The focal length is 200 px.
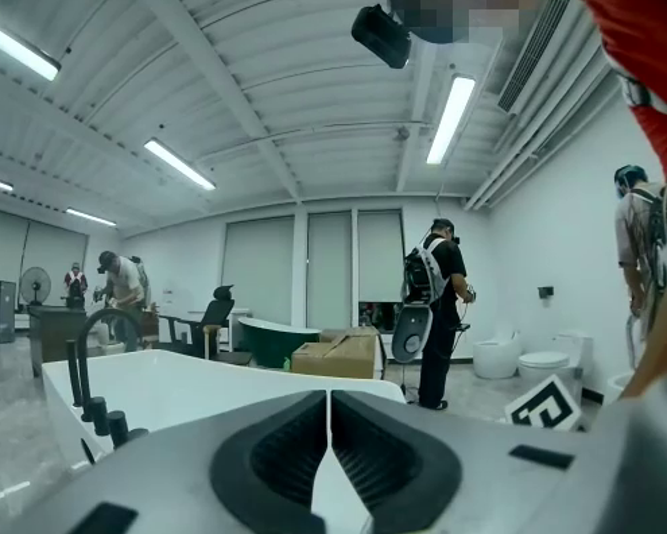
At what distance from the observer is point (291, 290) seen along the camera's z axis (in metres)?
3.409

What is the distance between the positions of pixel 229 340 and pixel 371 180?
11.211ft

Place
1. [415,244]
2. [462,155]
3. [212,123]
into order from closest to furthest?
[212,123], [462,155], [415,244]

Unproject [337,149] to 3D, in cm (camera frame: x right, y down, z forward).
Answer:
(6.4, -158.0, 255.2)

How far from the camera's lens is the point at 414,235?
127.90 inches

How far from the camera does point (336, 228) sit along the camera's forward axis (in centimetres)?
355.0

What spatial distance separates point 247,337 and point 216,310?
84.9cm

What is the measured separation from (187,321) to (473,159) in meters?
3.913

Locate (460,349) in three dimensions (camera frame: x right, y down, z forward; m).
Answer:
(2.011, 1.264, 2.762)

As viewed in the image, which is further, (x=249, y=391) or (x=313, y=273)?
(x=313, y=273)

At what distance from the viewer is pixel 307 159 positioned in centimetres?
276.1

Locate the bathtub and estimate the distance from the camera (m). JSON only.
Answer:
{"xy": [187, 386], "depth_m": 0.846}

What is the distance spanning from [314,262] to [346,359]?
2.095 metres

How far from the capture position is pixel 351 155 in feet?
8.773

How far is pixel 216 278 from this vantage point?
3.592 m

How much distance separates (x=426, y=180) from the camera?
3066 millimetres

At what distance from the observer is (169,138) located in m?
1.986

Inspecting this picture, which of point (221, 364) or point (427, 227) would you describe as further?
point (427, 227)
